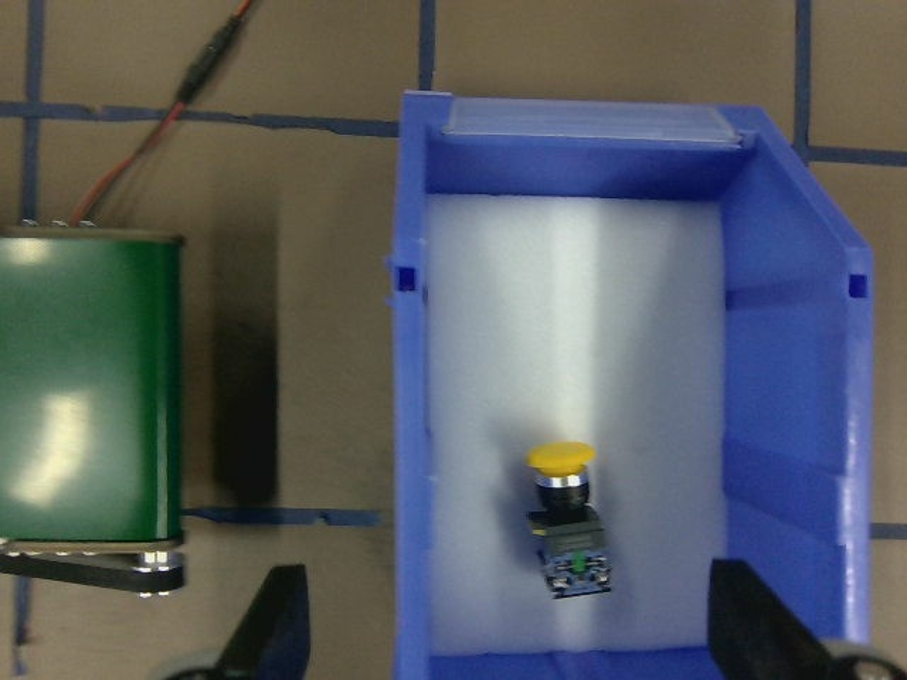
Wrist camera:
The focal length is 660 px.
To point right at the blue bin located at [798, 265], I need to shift 166mm right and 76mm up.
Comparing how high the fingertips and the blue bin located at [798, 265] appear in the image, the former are lower.
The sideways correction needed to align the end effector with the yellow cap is 48mm right.
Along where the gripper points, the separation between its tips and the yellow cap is 224mm.
